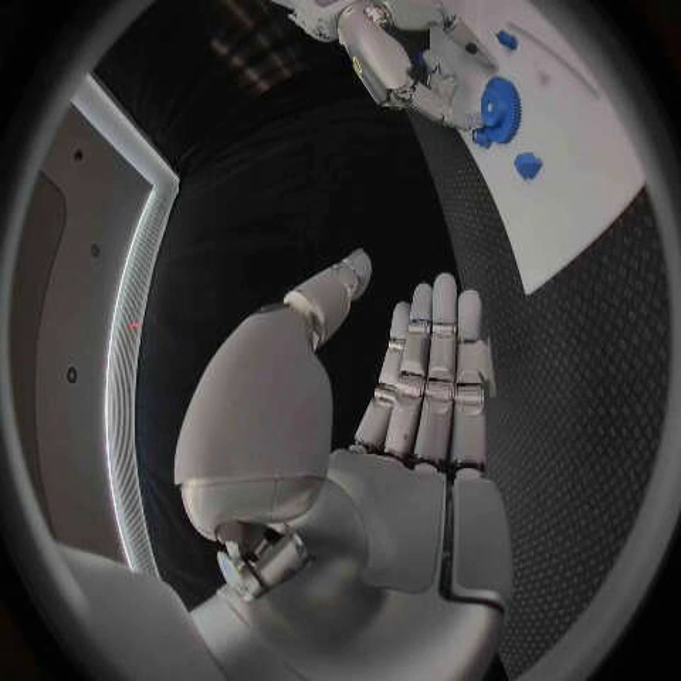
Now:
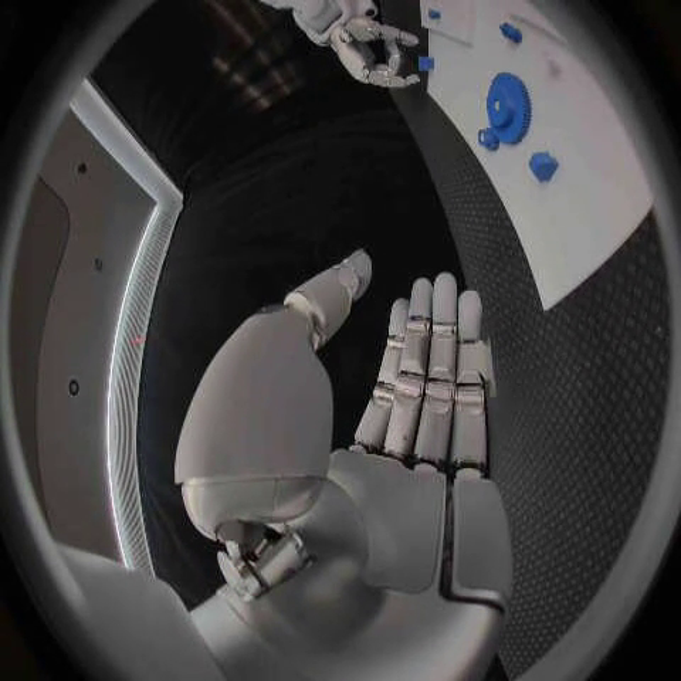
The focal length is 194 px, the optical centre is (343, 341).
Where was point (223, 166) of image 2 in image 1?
[220, 149]
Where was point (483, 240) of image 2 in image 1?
[474, 233]
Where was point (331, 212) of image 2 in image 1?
[329, 197]
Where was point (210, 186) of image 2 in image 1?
[207, 169]
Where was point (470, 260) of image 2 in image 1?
[462, 251]
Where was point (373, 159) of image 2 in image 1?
[373, 147]
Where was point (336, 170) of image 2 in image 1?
[336, 157]
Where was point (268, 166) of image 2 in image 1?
[267, 150]
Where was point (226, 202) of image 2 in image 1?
[223, 185]
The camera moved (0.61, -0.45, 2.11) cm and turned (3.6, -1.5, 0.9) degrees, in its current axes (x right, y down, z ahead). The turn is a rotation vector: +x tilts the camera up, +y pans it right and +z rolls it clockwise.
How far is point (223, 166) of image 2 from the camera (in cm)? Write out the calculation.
Match in image 1: (220, 149)
Lens distortion: too large to triangulate
Depth: about 123.4 cm
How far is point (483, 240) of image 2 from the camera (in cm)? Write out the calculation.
Match in image 1: (474, 233)
Lens distortion: too large to triangulate
Depth: about 21.3 cm
